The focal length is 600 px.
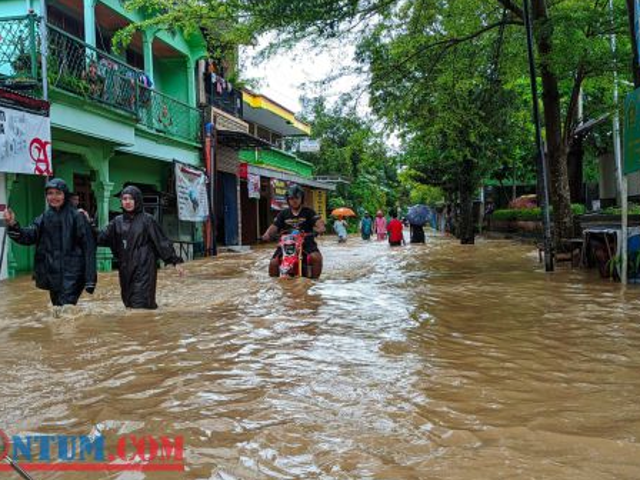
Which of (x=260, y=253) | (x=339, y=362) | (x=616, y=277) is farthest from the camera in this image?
(x=260, y=253)

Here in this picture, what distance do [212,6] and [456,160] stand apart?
1657cm

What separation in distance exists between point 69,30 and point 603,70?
12.4 m

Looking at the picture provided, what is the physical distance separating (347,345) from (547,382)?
174cm

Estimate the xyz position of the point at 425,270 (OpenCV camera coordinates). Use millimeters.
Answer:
(2253, 660, 12966)

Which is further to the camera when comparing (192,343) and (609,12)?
(609,12)

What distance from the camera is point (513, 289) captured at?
9.16 m

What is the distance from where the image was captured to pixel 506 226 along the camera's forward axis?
28.5 m

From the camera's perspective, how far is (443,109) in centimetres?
1363

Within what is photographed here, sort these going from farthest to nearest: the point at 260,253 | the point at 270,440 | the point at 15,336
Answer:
1. the point at 260,253
2. the point at 15,336
3. the point at 270,440

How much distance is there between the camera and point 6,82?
10.5m

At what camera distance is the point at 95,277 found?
647cm

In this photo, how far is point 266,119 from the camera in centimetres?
2924

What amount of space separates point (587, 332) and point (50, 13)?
14.0 metres

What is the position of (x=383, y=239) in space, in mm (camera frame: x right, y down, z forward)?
(3295, -36, 31310)

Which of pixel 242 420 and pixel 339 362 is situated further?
pixel 339 362

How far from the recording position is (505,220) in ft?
94.3

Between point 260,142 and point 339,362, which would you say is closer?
point 339,362

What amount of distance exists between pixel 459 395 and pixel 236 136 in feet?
58.1

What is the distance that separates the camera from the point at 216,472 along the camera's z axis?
2.64 metres

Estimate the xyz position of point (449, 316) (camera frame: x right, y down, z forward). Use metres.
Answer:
(1.44, 0.85, 6.71)

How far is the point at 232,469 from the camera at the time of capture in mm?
2665

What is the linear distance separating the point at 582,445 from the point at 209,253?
55.4 ft
